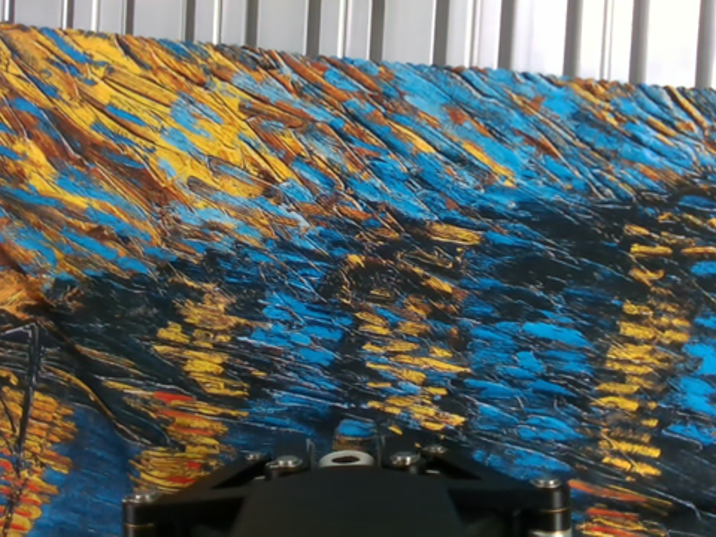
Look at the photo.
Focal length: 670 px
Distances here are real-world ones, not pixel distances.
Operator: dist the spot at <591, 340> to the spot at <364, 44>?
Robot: 9.4 in
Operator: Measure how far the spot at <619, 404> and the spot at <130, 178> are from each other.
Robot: 13.7 in
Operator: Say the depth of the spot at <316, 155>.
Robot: 17.1 in
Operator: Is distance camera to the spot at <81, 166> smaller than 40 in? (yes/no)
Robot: yes
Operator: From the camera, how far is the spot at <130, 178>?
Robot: 17.4 in
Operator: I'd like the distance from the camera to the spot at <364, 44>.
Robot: 17.1 in
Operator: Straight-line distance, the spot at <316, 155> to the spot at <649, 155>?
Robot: 8.2 in
